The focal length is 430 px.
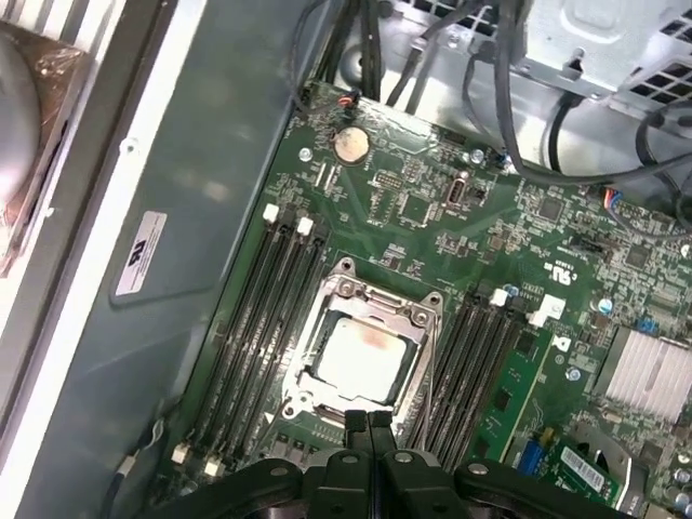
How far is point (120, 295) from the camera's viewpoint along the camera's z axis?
14.3 centimetres

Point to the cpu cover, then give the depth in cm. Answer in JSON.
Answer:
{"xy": [372, 294], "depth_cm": 24.8}

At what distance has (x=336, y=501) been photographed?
0.092 metres

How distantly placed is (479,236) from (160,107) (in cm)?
19.4

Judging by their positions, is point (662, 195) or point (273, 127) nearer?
point (273, 127)

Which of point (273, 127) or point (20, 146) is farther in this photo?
point (20, 146)

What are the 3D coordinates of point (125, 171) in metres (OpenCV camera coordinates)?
(-0.054, -0.023, 0.106)

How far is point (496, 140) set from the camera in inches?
10.34

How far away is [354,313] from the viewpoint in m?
0.247

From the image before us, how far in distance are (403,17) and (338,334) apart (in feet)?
0.659

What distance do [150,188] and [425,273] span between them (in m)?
0.164

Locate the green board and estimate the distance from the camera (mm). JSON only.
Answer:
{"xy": [433, 215], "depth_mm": 253}

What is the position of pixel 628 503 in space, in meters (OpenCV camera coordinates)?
(0.124, 0.104, 0.184)

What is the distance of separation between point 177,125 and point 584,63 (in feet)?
0.513

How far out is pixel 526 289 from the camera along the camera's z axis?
252 millimetres

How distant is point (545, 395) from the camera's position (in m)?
0.253

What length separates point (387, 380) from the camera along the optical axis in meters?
0.247

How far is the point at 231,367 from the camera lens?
0.253 meters

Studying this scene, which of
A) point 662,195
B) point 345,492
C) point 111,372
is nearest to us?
point 345,492
